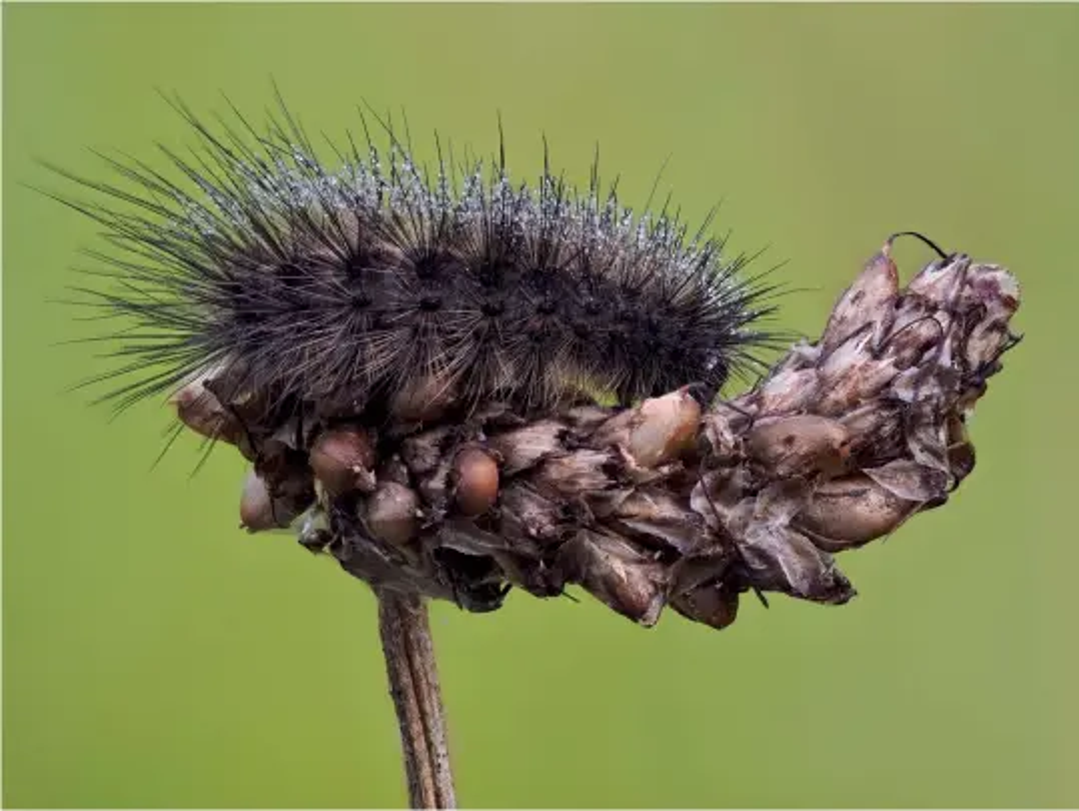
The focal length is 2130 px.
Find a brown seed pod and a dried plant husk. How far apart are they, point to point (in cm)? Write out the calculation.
Brown seed pod: at (851, 513), depth ≈ 6.6 cm
Dried plant husk: at (653, 469), depth ≈ 6.6 cm
Difference in the image plane ≈ 0.6 cm
Depth difference = 6.6 − 6.6 = 0.0 cm
Straight-line distance = √(difference in the image plane² + depth difference²) = √(0.6² + 0.0²) = 0.6 cm
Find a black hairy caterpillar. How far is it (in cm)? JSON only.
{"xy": [401, 283], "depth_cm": 7.6}
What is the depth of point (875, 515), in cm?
6.6
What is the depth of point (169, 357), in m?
0.08
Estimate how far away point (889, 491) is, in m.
0.07
